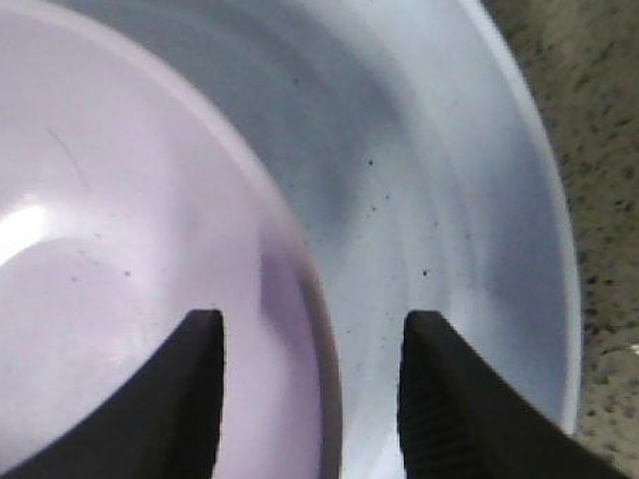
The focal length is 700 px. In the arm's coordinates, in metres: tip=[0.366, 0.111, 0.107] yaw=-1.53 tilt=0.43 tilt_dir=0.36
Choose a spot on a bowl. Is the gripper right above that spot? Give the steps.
Bowl: pixel (63, 201)
Going straight down, the gripper lands at: (316, 361)
Gap right in the picture ≈ -0.062 m
Gap up in the picture ≈ 0.028 m
Picture right, in the arm's axes = (cos(yaw), sin(yaw)) = (cos(-1.53), sin(-1.53)) = (0.041, -0.999)
Picture up, in the arm's axes = (-sin(yaw), cos(yaw)) = (0.999, 0.041)
Move = gap right * picture right + gap up * picture up = -0.062 * (0.041, -0.999) + 0.028 * (0.999, 0.041) = (0.025, 0.063) m
Target = tip + move = (0.366, 0.111) + (0.025, 0.063) = (0.391, 0.174) m
Distance to move = sqrt(0.025^2 + 0.063^2) = 0.068 m
Lined up (within 0.02 m)? 0.068 >= 0.02, so no
